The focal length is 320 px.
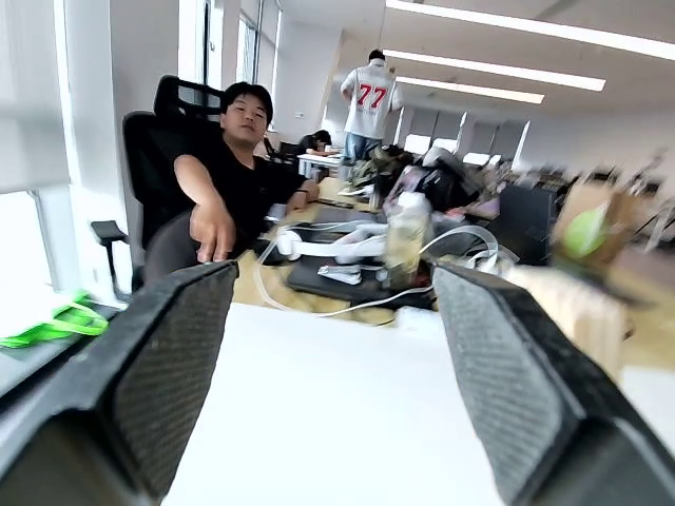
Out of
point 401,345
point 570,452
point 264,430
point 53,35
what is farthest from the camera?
point 53,35

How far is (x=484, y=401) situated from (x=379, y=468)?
0.283 meters

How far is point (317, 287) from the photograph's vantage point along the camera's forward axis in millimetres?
641

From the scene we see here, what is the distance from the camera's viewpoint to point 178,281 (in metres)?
0.073

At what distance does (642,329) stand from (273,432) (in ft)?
2.570

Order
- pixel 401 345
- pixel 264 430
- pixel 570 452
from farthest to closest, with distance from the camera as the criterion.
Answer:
1. pixel 401 345
2. pixel 264 430
3. pixel 570 452

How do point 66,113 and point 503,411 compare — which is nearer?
point 503,411

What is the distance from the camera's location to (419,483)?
290 mm

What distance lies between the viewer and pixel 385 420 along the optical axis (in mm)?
356

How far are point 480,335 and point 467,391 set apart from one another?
0.017m

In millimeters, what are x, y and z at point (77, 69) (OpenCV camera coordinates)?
(-1004, -750, 1229)

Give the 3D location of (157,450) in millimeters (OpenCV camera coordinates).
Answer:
(-34, 36, 61)

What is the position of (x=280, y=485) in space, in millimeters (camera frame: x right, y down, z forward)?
(-48, 194, 278)

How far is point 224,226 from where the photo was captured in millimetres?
808

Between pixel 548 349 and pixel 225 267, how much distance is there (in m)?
0.079

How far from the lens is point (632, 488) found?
41 mm

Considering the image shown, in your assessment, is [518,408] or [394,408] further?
[394,408]

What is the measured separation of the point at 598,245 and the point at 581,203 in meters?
0.174

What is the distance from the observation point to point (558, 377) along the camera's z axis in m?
0.051

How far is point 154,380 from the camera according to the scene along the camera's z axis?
2.37 inches

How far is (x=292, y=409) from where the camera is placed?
0.358m

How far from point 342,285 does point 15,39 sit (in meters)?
1.471

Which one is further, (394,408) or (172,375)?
(394,408)
